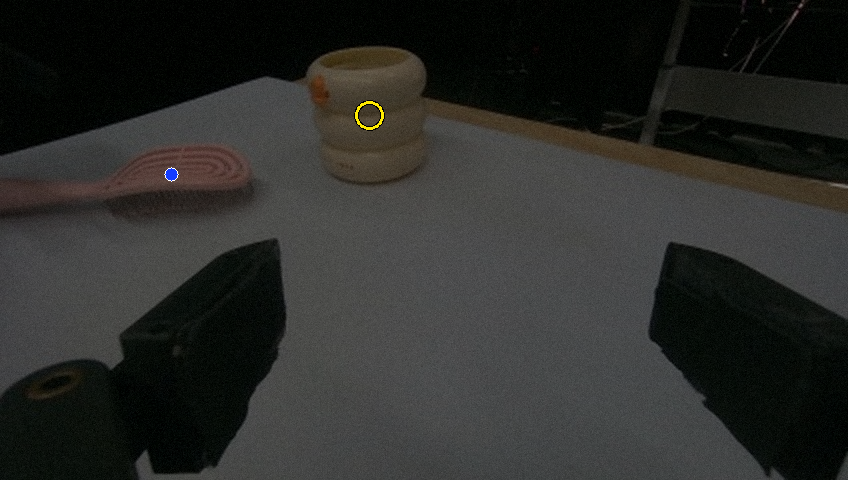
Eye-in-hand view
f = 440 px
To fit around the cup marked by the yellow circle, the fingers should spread 3.7 inches.
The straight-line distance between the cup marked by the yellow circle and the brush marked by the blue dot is 6.6 inches.
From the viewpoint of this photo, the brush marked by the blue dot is 13.8 inches away.
